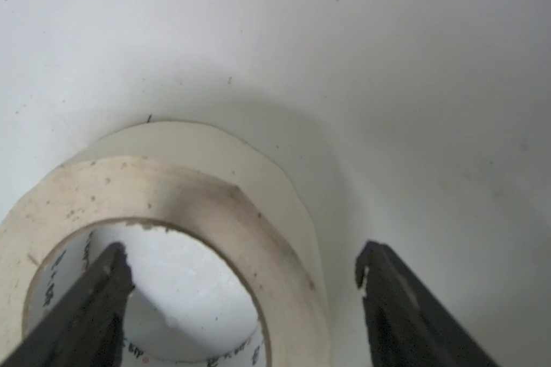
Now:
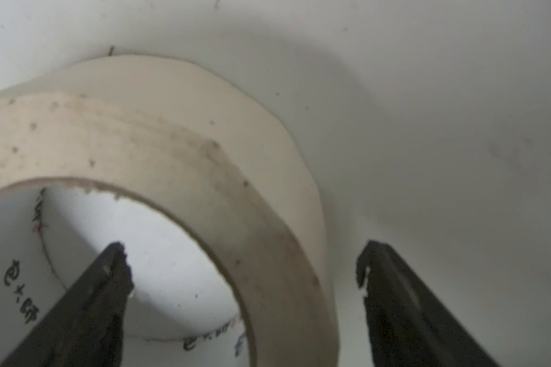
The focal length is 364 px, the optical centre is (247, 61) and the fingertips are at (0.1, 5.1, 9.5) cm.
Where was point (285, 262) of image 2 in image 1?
[289, 271]
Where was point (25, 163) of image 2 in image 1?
[99, 207]
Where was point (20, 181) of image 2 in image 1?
[95, 222]
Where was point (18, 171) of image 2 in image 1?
[94, 214]
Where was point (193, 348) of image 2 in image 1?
out of view
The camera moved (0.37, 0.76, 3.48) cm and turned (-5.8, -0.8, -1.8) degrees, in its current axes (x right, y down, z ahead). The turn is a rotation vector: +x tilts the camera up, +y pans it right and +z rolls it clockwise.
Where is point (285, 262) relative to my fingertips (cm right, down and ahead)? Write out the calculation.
Match in image 1: (289, 271)
Lens distortion: small, but non-square pixels can throw off triangulation
Depth by eye ≈ 7.0 cm
Right of the camera ≈ 0.7 cm
Down from the camera ≈ 3.6 cm
Offset = (right, down, depth) − fingertips = (0.7, 3.6, 7.0) − (0.1, 5.1, 9.5) = (0.6, -1.5, -2.5) cm
Between the fingers? no
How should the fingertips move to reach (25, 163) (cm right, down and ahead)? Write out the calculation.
Match in image 1: (99, 207)
Lens distortion: small
Without the rotation = (99, 207) rotated by (5.8, 0.8, 1.8) degrees = (106, 161)
Disparity in x = 106 − 25 = 81 px
Pixels from centre = 106 − 247 = -141 px
Depth = (focal length × move right − pixels from centre × move ahead) / disparity = (364 × 0.37 − (-141) × 3.48) / 81 = (134.68 − (-490.68)) / 81 = 625.36 / 81 = 7.7 cm
Right of the camera ≈ -4.7 cm
Down from the camera ≈ 2.0 cm
Offset = (right, down, depth) − fingertips = (-4.7, 2.0, 7.7) − (0.1, 5.1, 9.5) = (-4.8, -3.1, -1.8) cm
Between the fingers? no
